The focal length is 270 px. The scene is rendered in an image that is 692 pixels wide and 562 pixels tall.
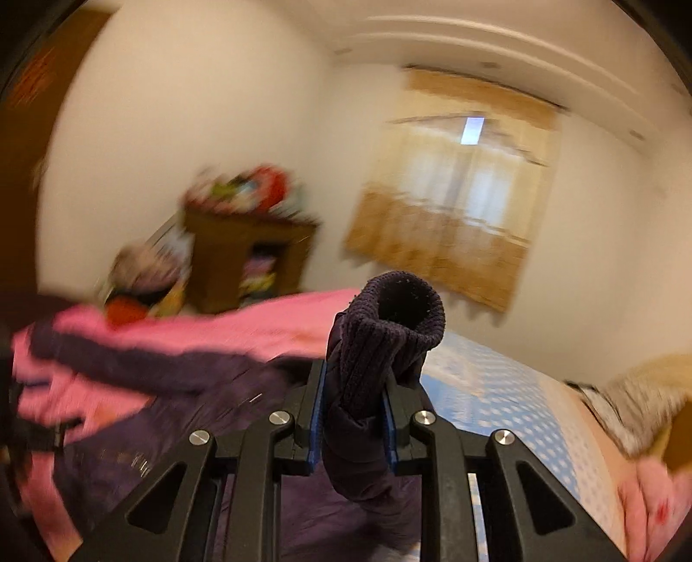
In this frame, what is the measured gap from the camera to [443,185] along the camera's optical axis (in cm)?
179.2

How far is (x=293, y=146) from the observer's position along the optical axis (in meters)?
2.136

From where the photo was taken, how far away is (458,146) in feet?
5.534

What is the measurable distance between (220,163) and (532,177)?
7.694 feet

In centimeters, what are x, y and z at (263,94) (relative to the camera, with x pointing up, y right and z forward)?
(162.8, -68.2, 155.5)

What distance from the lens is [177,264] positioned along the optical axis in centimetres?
144.6

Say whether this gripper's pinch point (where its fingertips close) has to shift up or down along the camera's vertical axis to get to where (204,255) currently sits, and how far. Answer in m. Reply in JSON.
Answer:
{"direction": "up", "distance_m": 0.316}

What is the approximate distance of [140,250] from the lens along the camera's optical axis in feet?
4.150

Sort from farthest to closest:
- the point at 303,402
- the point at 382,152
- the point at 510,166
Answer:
1. the point at 382,152
2. the point at 510,166
3. the point at 303,402

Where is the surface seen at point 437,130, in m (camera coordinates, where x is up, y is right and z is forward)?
(1.354, 0.711, 1.724)

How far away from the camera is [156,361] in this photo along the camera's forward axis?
1.207 ft

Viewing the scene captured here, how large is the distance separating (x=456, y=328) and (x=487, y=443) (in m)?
1.992

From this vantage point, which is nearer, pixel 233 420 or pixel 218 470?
pixel 218 470

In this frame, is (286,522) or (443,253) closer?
(286,522)

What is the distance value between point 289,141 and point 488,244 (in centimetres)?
190.3

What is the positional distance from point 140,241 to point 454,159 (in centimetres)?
234.8

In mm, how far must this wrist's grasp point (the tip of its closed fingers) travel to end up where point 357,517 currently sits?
301

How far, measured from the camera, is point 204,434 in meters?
0.065

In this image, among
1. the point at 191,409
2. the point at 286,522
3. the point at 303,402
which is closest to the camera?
the point at 303,402

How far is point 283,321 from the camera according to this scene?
0.794 metres

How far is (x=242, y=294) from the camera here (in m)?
1.861

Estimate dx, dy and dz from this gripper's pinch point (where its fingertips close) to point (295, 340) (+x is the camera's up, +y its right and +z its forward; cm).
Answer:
(-7.9, -14.8, 58.1)

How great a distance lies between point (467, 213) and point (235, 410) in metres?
1.918

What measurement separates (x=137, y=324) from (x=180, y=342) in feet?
0.478

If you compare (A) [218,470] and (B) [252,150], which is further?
(B) [252,150]

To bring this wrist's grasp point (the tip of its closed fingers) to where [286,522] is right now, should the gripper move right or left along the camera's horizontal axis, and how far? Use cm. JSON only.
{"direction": "left", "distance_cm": 8.0}

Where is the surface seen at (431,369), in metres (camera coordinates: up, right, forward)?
(-0.233, 0.273, 0.821)
